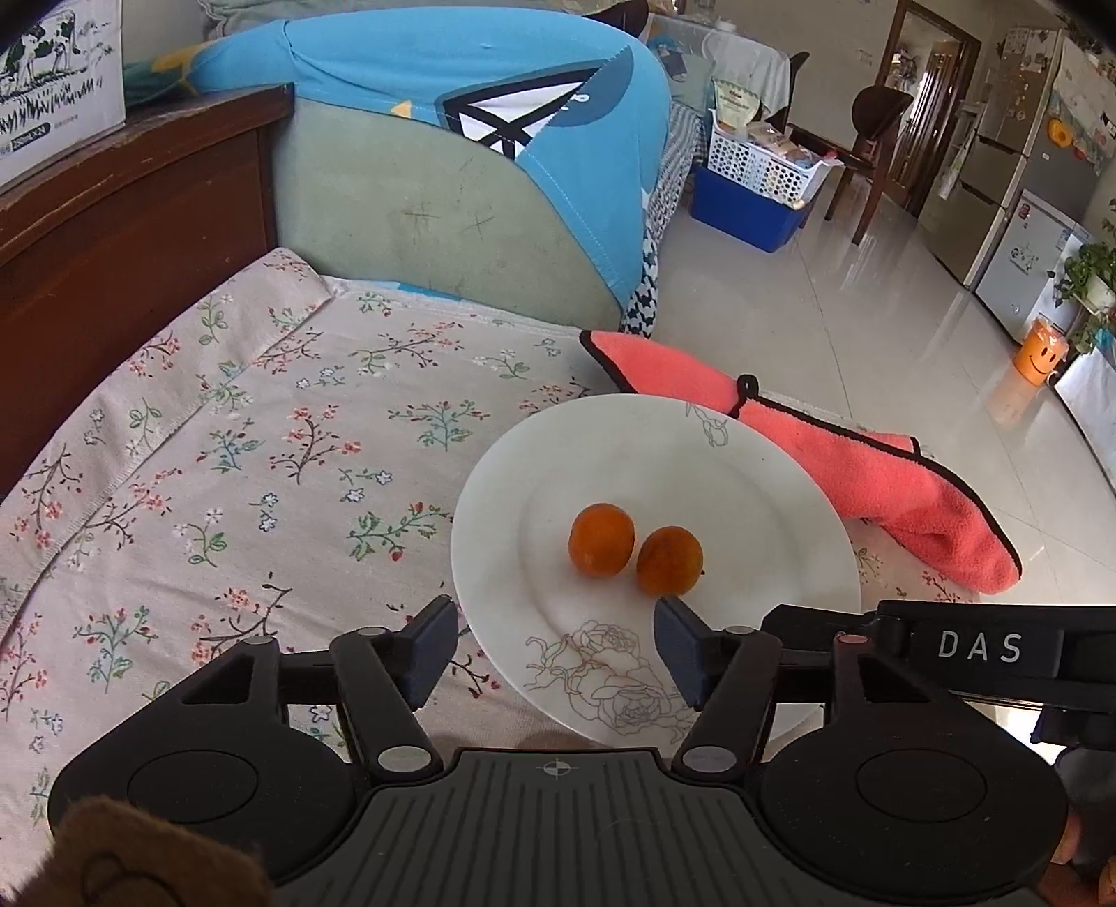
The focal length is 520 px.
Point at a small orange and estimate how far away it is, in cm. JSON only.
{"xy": [602, 534], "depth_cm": 22.1}
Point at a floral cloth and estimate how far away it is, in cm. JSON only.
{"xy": [269, 470], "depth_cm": 24.9}
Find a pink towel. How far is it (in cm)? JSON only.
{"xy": [873, 476], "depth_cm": 26.9}
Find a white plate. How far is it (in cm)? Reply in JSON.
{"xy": [571, 640], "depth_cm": 21.2}
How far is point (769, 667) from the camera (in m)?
0.084
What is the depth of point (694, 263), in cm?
131.2
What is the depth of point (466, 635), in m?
0.208
